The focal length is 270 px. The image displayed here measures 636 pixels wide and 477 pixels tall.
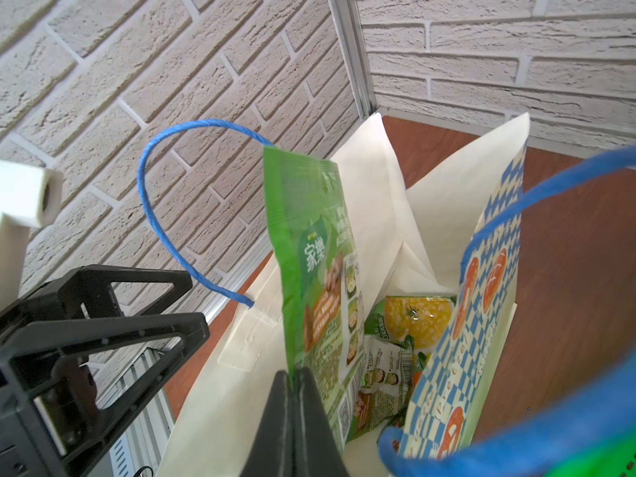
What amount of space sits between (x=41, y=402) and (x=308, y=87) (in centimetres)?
57.2

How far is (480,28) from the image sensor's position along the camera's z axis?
0.408 meters

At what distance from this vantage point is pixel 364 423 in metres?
0.322

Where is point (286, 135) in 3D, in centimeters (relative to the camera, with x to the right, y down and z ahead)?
(-6.8, -20.1, 55.3)

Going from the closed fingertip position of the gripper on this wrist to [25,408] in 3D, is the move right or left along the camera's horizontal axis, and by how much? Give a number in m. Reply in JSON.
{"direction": "left", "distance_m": 0.119}

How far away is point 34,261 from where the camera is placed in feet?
1.132

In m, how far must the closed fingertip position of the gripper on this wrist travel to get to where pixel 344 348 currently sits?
0.042

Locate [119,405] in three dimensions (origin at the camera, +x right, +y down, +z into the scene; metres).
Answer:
(-0.104, 0.081, 0.132)

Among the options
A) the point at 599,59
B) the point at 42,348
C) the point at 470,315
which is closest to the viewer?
the point at 42,348

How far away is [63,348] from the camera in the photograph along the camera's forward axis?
0.114 meters

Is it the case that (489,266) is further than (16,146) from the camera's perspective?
No

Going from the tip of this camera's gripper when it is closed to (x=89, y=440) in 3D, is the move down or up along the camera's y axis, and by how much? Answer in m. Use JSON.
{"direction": "down", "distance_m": 0.039}

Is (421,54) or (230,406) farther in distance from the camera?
(421,54)

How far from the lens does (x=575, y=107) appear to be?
0.405 m

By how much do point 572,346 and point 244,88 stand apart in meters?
0.557

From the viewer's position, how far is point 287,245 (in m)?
0.090

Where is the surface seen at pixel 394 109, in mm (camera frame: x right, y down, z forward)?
(172, -279, 632)

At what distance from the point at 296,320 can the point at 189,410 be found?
12.4 cm

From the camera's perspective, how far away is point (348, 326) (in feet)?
0.451

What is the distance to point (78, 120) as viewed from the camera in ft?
1.044

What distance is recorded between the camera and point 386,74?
577 millimetres

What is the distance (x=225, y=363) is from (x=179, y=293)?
72mm

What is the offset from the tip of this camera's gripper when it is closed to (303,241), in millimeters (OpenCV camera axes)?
(2, -48, 4)

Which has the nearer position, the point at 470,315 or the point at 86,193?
the point at 470,315

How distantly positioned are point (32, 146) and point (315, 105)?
0.469 meters

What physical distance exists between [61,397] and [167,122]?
37.8 cm

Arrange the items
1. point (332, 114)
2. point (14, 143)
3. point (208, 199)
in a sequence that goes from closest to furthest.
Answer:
point (14, 143), point (208, 199), point (332, 114)
